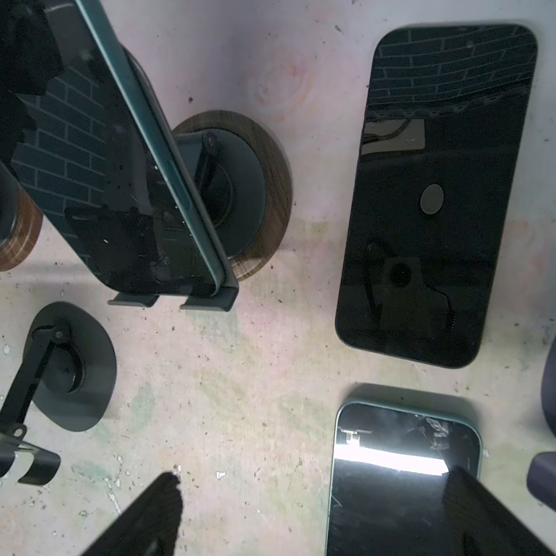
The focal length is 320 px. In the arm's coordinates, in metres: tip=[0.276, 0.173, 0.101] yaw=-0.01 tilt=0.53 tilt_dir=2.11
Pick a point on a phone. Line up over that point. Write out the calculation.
Phone: pixel (400, 448)
Spot straight below the gripper: (348, 398)
Gap right in the picture ≈ 0.026 m
Gap up in the picture ≈ -0.022 m
Picture right, in the arm's axes = (cos(yaw), sin(yaw)) = (cos(-0.01), sin(-0.01)) = (1.000, -0.010)
Picture up, in the arm's axes = (-sin(yaw), cos(yaw)) = (0.010, 1.000)
Move = gap right * picture right + gap up * picture up = 0.026 * (1.000, -0.010) + (-0.022) * (0.010, 1.000) = (0.026, -0.022) m
Target = tip + move = (0.276, 0.173) + (0.026, -0.022) = (0.302, 0.151) m
Distance to move = sqrt(0.026^2 + (-0.022)^2) = 0.034 m
Lined up already (within 0.02 m)? 0.034 >= 0.02, so no
